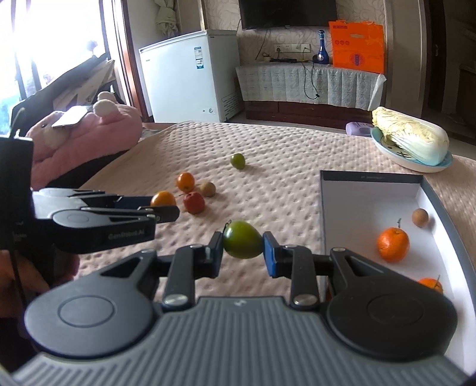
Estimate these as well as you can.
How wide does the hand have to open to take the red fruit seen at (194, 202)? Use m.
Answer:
0.029
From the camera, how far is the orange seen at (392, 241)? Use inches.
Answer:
7.3
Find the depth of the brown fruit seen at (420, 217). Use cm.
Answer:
21.6
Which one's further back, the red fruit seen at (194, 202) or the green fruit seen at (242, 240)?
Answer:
red fruit
